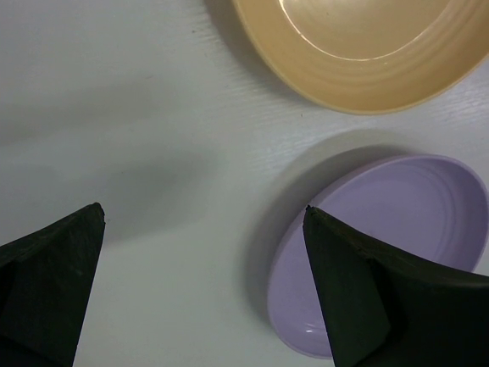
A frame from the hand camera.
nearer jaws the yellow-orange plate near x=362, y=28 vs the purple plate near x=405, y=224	The yellow-orange plate.
